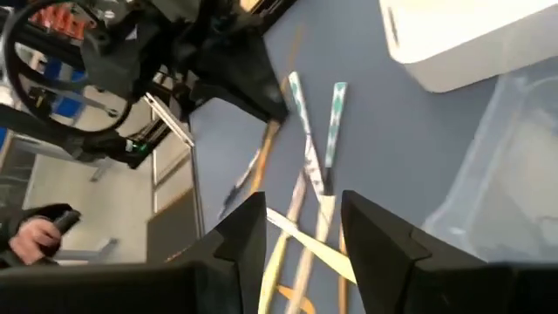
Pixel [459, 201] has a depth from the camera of 0.263 m.
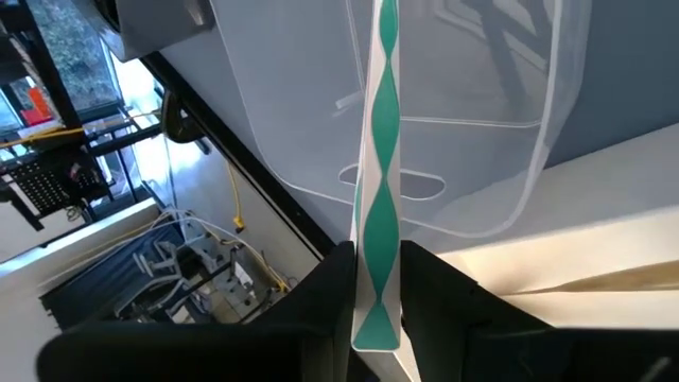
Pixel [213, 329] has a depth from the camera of 0.035 m.
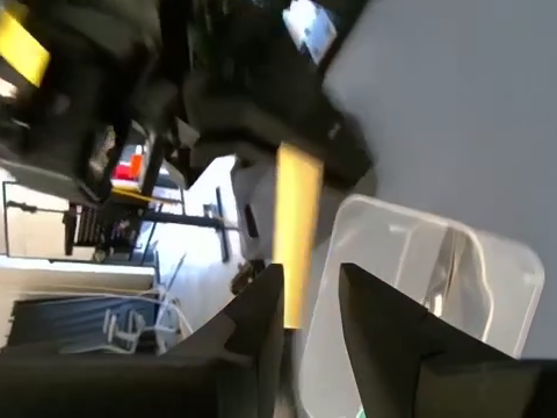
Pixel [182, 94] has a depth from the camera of 0.172 m.
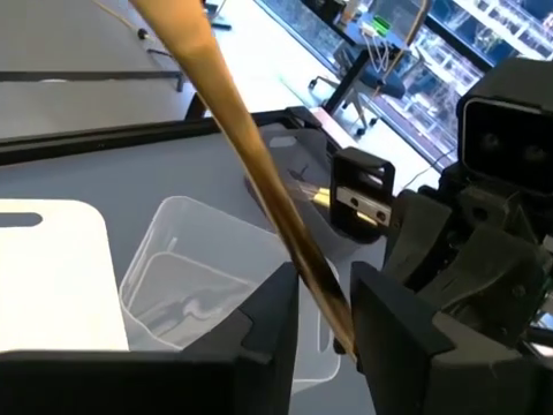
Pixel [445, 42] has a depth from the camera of 3.016 m.
